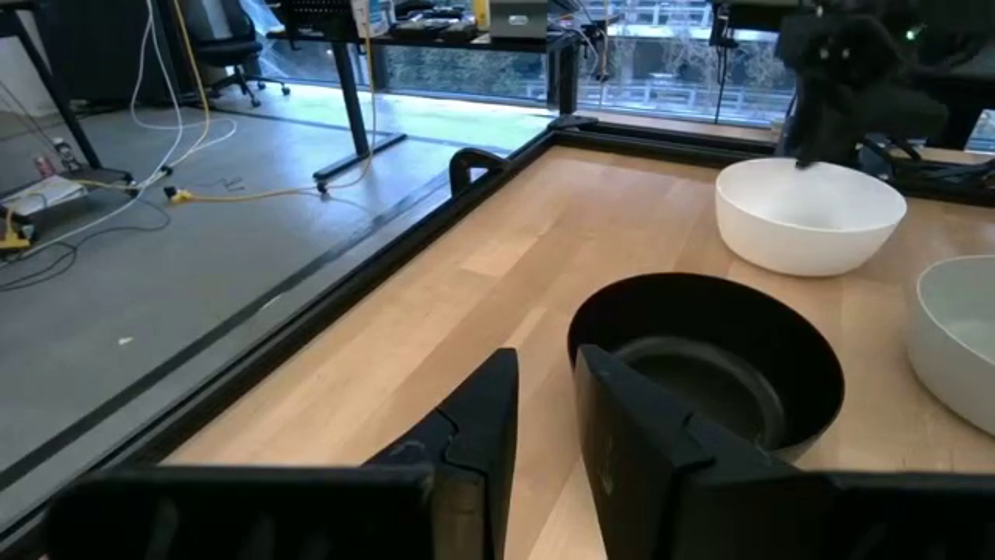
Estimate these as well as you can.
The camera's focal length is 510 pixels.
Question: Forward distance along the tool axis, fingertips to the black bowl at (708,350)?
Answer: 235 millimetres

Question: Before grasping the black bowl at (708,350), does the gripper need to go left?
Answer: No

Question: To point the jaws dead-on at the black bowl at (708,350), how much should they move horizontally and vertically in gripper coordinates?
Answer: 141 millimetres to the right, 117 millimetres down

